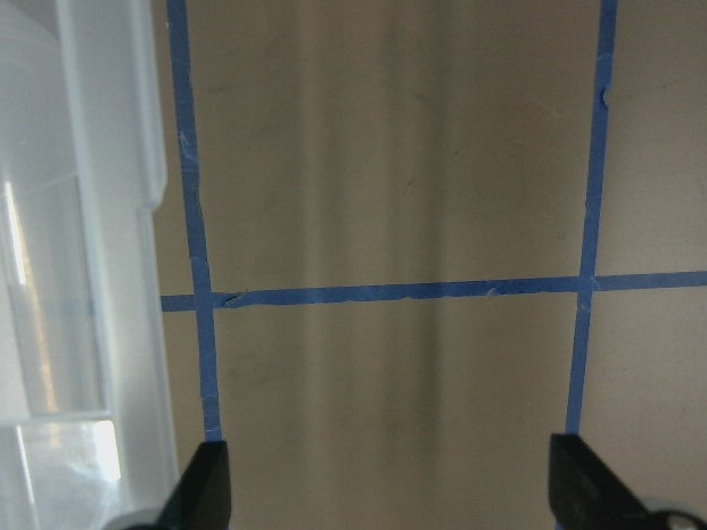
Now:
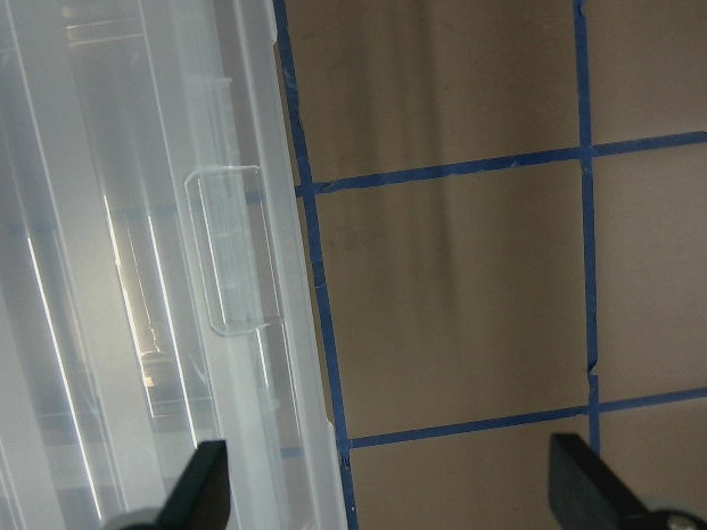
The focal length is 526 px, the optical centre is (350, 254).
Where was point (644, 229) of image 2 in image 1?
[645, 383]
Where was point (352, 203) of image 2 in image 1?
[267, 324]
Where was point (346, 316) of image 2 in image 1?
[247, 469]
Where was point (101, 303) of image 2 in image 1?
out of view
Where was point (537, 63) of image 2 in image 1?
[539, 162]
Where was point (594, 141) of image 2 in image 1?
[598, 272]
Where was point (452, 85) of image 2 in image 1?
[421, 180]
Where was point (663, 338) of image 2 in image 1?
hidden
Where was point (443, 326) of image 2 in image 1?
[376, 487]
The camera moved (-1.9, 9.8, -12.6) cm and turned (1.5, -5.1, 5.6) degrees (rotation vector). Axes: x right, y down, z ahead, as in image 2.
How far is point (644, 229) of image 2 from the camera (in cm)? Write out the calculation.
In image 1: (645, 383)
Lens distortion: small
Without the rotation = (645, 383) rotated by (-1.5, 5.1, -5.6) degrees = (725, 372)
Parallax in y = 372 - 229 = 143 px
Pixels from centre = 372 - 254 = 118 px
Depth = (focal length · move down - pixels from centre · move ahead) / parallax = (526 · 9.8 - 118 · (-12.6)) / 143 = (5154.8 - (-1486.8)) / 143 = 6641.6 / 143 = 46.4 cm
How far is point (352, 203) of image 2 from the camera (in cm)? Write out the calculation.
In image 1: (267, 324)
Lens distortion: small
Without the rotation = (267, 324) rotated by (-1.5, 5.1, -5.6) degrees = (322, 343)
Parallax in y = 343 - 203 = 140 px
Pixels from centre = 343 - 254 = 89 px
Depth = (focal length · move down - pixels from centre · move ahead) / parallax = (526 · 9.8 - 89 · (-12.6)) / 140 = (5154.8 - (-1121.4)) / 140 = 6276.2 / 140 = 44.8 cm
